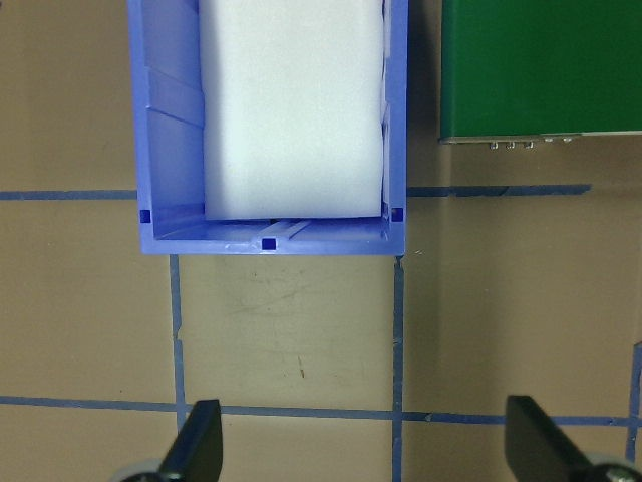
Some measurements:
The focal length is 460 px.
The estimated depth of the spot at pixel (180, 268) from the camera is 497 mm.
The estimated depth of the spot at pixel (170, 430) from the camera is 521 mm.
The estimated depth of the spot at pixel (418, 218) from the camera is 464 mm.
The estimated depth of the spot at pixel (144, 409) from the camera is 522 mm.
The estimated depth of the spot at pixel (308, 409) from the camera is 501 mm.
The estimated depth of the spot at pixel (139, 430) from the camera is 526 mm.
